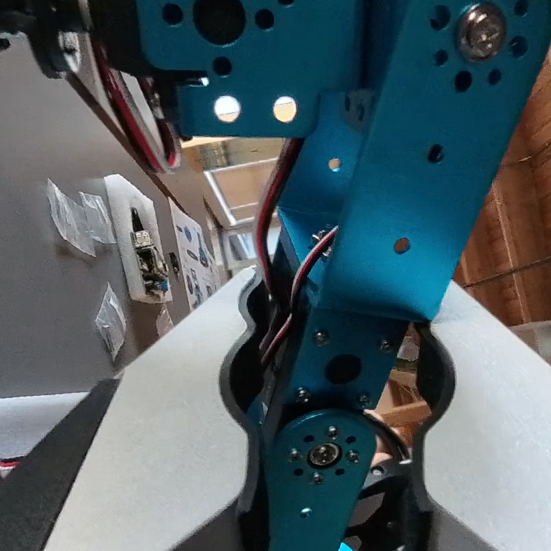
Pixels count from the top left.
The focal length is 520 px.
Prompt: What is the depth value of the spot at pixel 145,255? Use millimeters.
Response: Around 511 mm

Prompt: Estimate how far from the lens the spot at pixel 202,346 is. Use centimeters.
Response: Around 10.4 cm

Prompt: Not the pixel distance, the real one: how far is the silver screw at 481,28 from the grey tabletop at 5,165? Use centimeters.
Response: Around 31.1 cm

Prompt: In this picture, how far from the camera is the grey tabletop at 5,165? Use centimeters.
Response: Around 32.9 cm

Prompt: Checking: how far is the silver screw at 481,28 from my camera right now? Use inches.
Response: Around 3.1 in

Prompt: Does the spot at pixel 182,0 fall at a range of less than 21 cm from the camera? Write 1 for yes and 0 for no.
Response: 1

